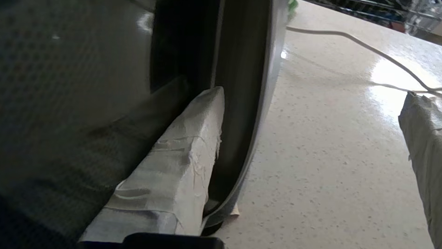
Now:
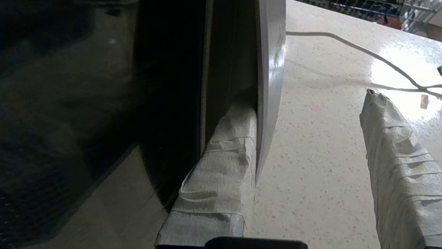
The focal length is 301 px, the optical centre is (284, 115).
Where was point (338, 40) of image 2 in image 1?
[351, 39]
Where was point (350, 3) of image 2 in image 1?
[357, 7]
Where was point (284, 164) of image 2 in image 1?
[300, 155]
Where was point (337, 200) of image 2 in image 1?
[352, 191]
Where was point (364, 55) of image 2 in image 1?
[374, 56]
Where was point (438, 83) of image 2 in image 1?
out of view
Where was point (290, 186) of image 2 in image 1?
[307, 176]
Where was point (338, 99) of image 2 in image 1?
[350, 96]
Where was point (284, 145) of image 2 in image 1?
[300, 137]
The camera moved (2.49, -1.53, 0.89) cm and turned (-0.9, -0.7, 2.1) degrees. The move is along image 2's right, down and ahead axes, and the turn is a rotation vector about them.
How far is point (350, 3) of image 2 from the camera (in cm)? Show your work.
Match in image 1: (357, 7)
Lens distortion: small
Without the rotation = (357, 7) rotated by (0.9, 0.7, -2.1) degrees = (357, -1)
Shift in x = 357 - 350 = 7 px, too small to triangulate
Estimated depth ≈ 104.9 cm
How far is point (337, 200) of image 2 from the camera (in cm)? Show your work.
Match in image 1: (352, 191)
Lens distortion: small
Without the rotation = (352, 191) rotated by (0.9, 0.7, -2.1) degrees = (358, 184)
Shift in x = 358 - 337 = 21 px
Pixels from centre = 358 - 284 = 74 px
Depth = (focal length * move right - pixels from centre * move ahead) / shift = (301 * 2.49 - 74 * 0.89) / 21 = (749.49 - 65.86) / 21 = 683.63 / 21 = 32.6 cm
